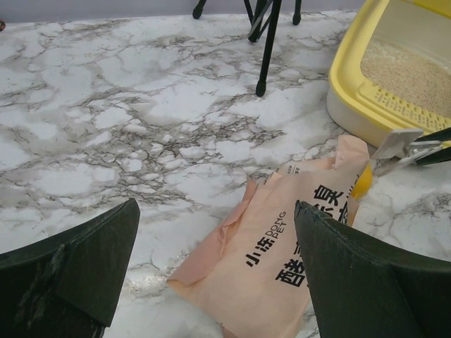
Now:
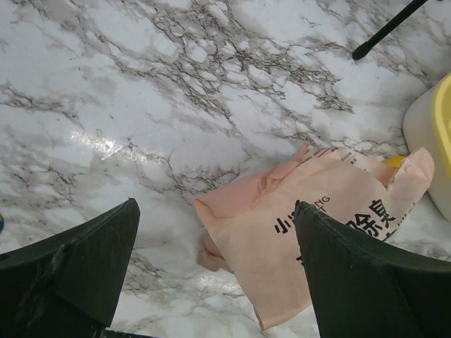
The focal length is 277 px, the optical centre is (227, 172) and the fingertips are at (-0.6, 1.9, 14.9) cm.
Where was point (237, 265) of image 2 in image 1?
[224, 316]
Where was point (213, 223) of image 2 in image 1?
[192, 292]
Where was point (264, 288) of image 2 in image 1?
[255, 321]
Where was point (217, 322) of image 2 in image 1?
out of view
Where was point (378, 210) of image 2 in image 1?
[323, 195]
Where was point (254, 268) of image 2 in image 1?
[241, 308]
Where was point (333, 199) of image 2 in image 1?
[288, 210]
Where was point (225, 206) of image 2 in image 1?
[193, 272]
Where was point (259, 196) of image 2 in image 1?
[221, 246]
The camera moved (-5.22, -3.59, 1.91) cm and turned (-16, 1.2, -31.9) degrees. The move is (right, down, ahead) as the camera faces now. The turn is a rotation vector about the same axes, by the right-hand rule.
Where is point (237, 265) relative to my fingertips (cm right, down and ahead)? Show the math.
In image 1: (224, 316)
Lens distortion: small
With the camera's turn undone = (224, 316) rotated by (16, -1.2, 31.9) degrees = (170, 210)
Disparity in x = 170 - 237 = -67 px
Pixels from centre = 170 - 227 = -57 px
Depth = (focal length * move right - pixels from centre * move ahead) / disparity = (277 * (-5.22) - (-57) * 1.91) / (-67) = (-1445.94 - (-108.87)) / (-67) = -1337.07 / (-67) = 20.0 cm
Right of the camera = (x - centre x) * depth / focal length = (237 - 227) * 20.0 / 277 = 0.7 cm
Down from the camera = (y - centre y) * depth / focal length = (265 - 172) * 20.0 / 277 = 6.7 cm
From the fingertips = (right, down, depth) - fingertips = (0.7, 6.7, 20.0) - (-0.6, 1.9, 14.9) = (1.3, 4.8, 5.1) cm
Between the fingers? no
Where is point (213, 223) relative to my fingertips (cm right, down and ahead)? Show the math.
In image 1: (192, 292)
Lens distortion: small
With the camera's turn undone = (192, 292) rotated by (16, -1.2, 31.9) degrees = (154, 177)
Disparity in x = 154 - 213 = -59 px
Pixels from centre = 154 - 227 = -73 px
Depth = (focal length * move right - pixels from centre * move ahead) / disparity = (277 * (-5.22) - (-73) * 1.91) / (-59) = (-1445.94 - (-139.43)) / (-59) = -1306.51 / (-59) = 22.1 cm
Right of the camera = (x - centre x) * depth / focal length = (213 - 227) * 22.1 / 277 = -1.1 cm
Down from the camera = (y - centre y) * depth / focal length = (223 - 172) * 22.1 / 277 = 4.1 cm
From the fingertips = (right, down, depth) - fingertips = (-1.1, 4.1, 22.1) - (-0.6, 1.9, 14.9) = (-0.5, 2.2, 7.2) cm
Between the fingers? no
